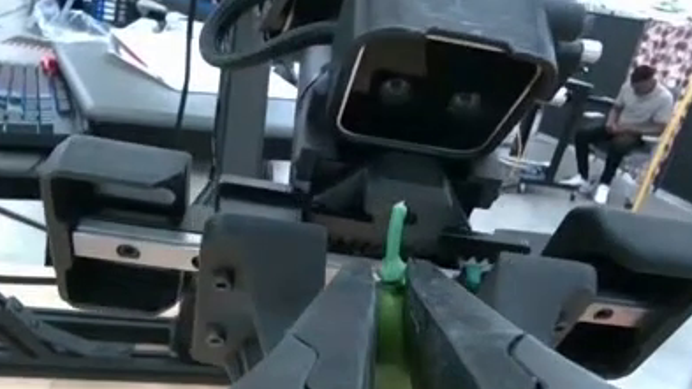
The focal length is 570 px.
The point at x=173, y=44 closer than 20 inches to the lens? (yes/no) no
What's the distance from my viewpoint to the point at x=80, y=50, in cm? Roughly 106.7 centimetres.
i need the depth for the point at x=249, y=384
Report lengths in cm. Roughly 6.3 centimetres from the viewpoint.
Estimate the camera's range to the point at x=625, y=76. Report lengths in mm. 5209 millimetres, roughly.
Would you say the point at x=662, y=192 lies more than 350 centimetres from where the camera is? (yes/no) yes
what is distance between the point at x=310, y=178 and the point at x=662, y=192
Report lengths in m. Roughly 6.341 metres.
